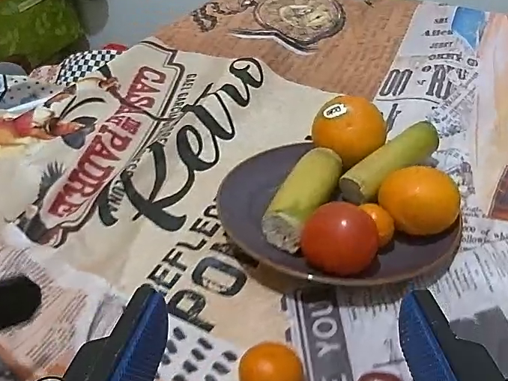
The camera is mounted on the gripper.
Prompt: Robot gripper fingers open to 30 mm: is the red tomato at [339, 238] too wide to fit between them? Return JSON.
Response: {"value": true}

Prompt: Is the dark purple-brown plate at [249, 208] sitting left or right of the red tomato at [339, 238] in the photo? Return JSON.
Response: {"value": "left"}

Prompt: To get the dark purple-brown plate at [249, 208] over to the small mandarin, would it have to go right or left in the image? Return JSON.
Response: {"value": "right"}

